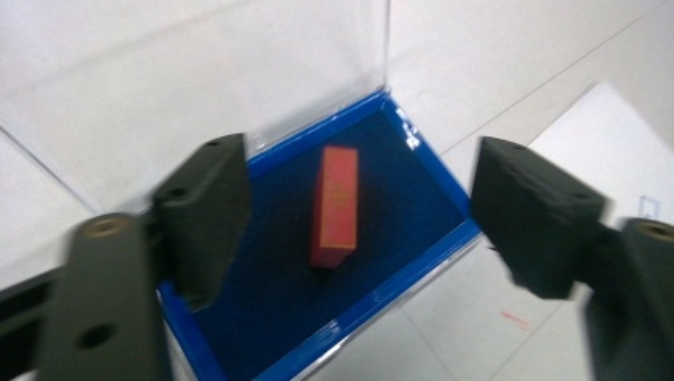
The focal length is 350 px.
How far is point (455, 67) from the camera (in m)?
0.20
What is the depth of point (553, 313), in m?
0.16
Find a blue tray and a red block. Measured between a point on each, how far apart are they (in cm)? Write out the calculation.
Blue tray: pixel (288, 308), depth ≈ 13.1 cm
Red block: pixel (336, 199), depth ≈ 11.0 cm
Gap in the image plane ≈ 4.6 cm
Depth gap = 13.1 - 11.0 = 2.1 cm
Distance = √(gap in the image plane² + depth gap²) = √(4.6² + 2.1²) = 5.1 cm
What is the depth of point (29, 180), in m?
0.15
